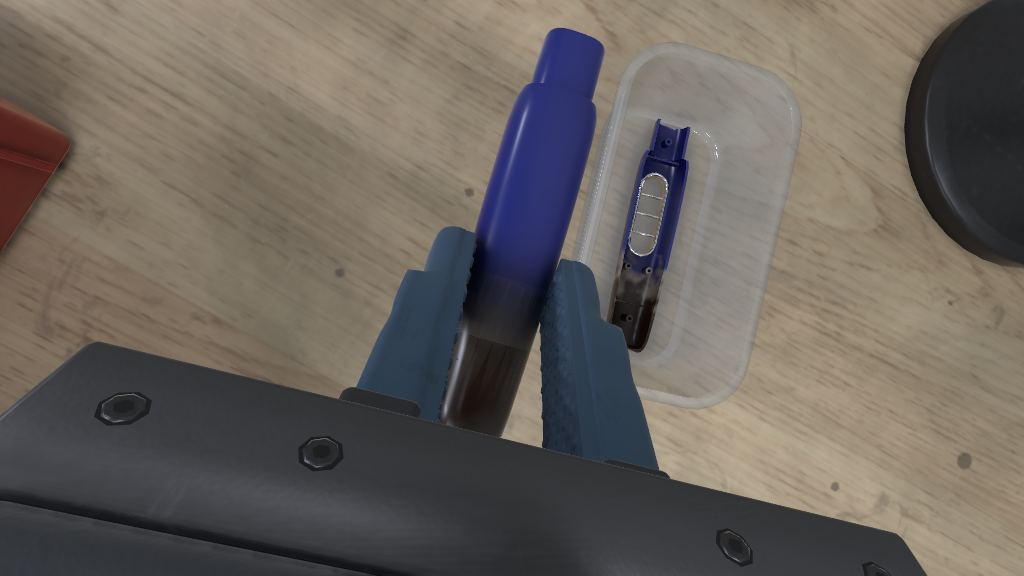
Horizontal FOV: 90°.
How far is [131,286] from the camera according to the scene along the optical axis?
0.263 m

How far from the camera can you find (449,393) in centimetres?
14.3

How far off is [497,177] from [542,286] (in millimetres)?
34

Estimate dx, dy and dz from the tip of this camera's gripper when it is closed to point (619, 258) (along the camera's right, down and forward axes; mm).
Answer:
(59, -12, 125)

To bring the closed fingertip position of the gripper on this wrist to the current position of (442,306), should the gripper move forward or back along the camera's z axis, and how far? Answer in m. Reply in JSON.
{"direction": "back", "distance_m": 0.044}

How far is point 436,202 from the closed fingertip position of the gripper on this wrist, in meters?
0.141

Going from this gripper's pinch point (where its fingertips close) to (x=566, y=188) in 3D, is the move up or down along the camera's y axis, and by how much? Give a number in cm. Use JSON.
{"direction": "up", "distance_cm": 2.4}

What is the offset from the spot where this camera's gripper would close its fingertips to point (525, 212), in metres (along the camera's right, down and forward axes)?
(0.004, -0.017, -0.008)

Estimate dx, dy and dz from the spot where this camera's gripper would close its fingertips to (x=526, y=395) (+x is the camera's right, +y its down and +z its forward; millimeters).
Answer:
(9, 64, 135)

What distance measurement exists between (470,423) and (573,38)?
0.114 metres

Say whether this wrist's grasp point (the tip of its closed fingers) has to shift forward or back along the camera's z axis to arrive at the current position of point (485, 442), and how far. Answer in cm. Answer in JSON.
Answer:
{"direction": "back", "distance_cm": 8.8}

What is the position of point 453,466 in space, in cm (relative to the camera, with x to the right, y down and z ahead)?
(-0.7, 2.1, 6.1)

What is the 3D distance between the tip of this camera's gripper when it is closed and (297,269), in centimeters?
16.5

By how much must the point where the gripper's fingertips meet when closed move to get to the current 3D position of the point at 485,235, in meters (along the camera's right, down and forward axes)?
(-0.007, -0.011, -0.007)

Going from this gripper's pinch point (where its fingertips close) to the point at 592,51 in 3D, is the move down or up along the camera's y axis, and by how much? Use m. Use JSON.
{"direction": "up", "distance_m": 0.065}

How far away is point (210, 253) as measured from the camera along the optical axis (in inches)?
10.53

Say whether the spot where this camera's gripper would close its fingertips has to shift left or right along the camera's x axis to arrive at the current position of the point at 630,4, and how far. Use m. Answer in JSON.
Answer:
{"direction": "right", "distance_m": 0.068}

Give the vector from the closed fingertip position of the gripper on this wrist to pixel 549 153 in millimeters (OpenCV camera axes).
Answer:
(11, -34, -7)

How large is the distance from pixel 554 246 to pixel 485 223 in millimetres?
21

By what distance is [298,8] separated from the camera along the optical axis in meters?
0.272
